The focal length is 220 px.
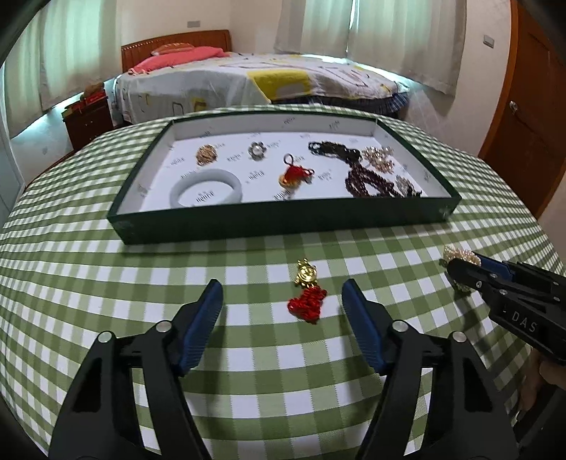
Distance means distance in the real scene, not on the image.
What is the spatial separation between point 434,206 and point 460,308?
0.098 metres

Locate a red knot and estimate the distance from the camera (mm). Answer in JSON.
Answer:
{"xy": [307, 294], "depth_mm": 127}

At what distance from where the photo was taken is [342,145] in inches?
10.38

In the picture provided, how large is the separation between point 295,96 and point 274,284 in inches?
22.73

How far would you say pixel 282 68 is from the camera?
0.525m

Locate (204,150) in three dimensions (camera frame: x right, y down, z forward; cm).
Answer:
(-9.6, -9.4, 24.1)

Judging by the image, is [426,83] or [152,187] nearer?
[152,187]

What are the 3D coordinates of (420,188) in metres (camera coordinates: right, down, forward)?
(0.174, -0.050, 0.233)

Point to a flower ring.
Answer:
(256, 149)

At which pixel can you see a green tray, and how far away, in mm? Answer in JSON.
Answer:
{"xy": [283, 221], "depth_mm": 158}

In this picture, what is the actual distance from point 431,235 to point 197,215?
0.210 m

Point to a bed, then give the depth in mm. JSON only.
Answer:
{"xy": [283, 81], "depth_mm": 487}

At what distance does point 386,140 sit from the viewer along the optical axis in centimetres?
29.4

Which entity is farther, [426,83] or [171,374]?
[426,83]

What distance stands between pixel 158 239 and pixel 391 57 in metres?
1.769

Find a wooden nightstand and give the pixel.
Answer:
(90, 117)

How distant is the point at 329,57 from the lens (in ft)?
4.578

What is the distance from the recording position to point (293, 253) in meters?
0.159

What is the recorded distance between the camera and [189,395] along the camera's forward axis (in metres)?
0.086

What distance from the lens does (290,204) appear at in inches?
5.72

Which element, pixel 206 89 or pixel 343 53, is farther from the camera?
pixel 343 53

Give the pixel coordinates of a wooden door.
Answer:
[524, 113]

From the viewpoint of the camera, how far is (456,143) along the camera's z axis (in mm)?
1169
